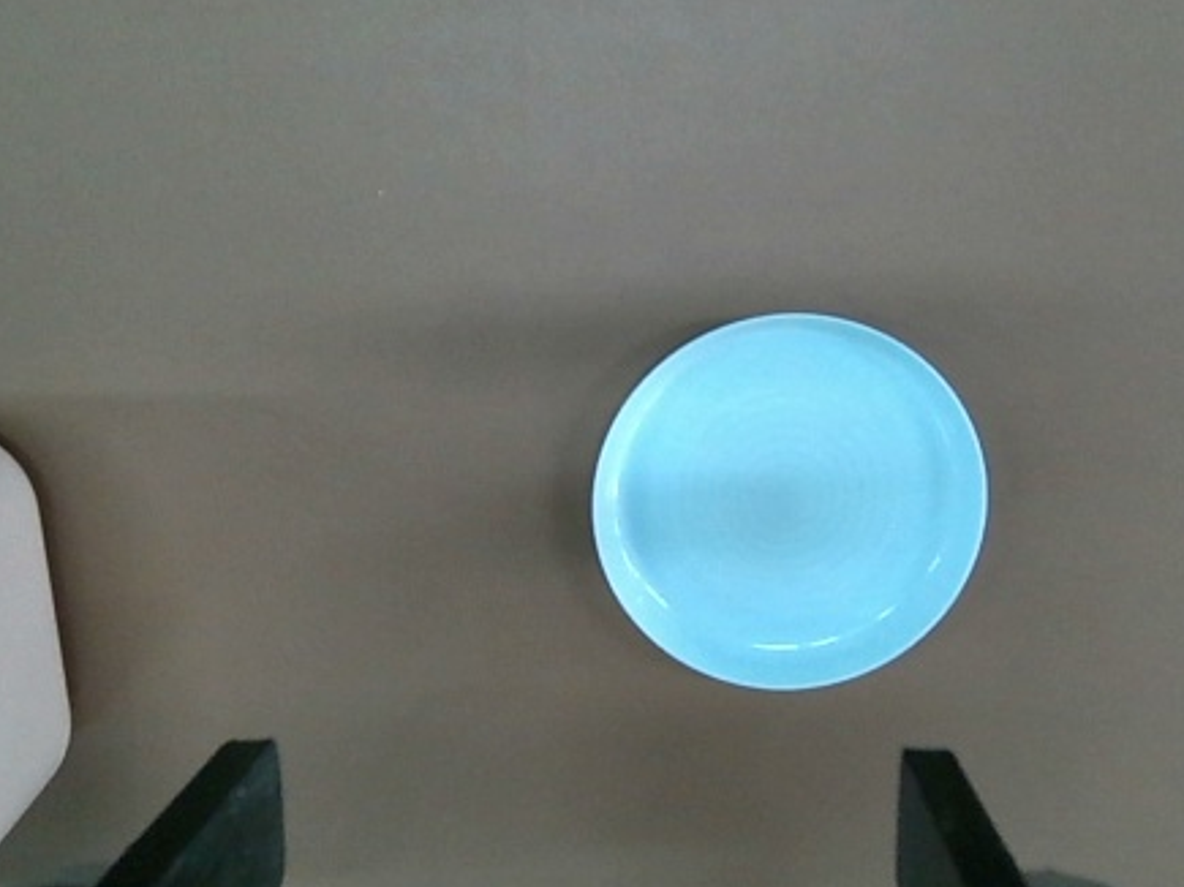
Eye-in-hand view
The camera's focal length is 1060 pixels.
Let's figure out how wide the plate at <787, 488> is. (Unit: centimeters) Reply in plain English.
For the plate at <787, 488>, the width is 18.5cm.

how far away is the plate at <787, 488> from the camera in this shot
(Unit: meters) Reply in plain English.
The distance between the lens and the plate at <787, 488> is 0.504m.

